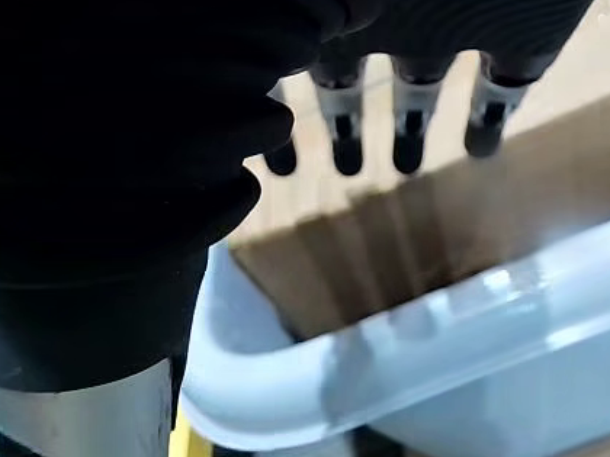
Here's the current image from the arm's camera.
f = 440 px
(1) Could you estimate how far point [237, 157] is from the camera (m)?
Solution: 0.064m
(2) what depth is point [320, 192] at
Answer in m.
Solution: 0.192m
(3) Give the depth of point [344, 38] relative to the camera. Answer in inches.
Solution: 3.5in
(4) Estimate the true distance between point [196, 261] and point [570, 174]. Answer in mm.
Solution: 161mm
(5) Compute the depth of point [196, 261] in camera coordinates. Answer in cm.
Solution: 7.1cm
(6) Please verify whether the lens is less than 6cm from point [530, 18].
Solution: No
